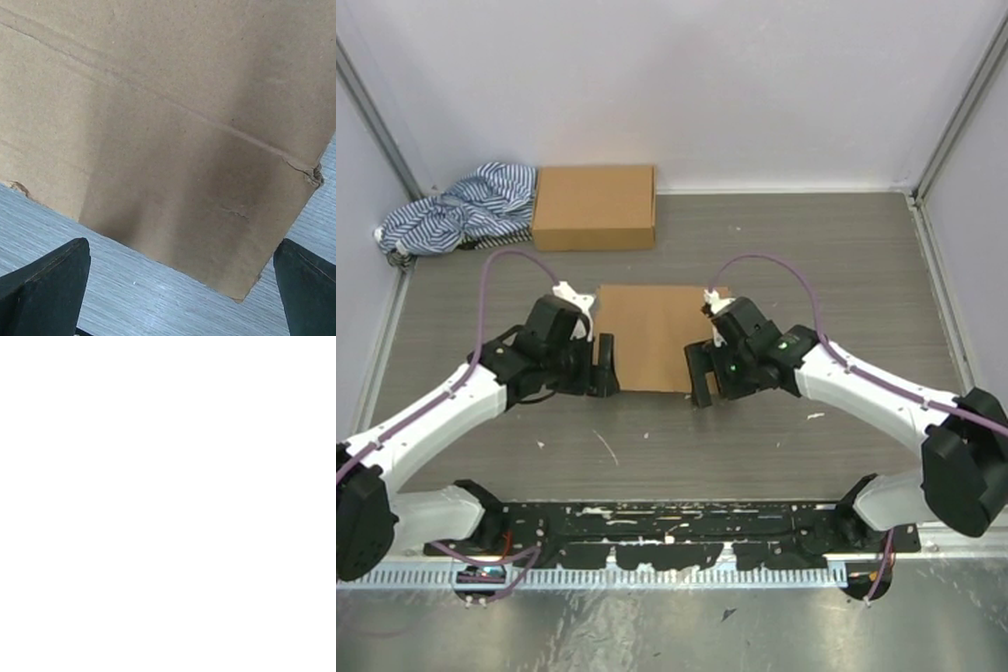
- the box seen at [154, 109] sideways correction: left 0.8 cm
- remaining end effector advance to the box seen at [154, 109]: 1.7 cm
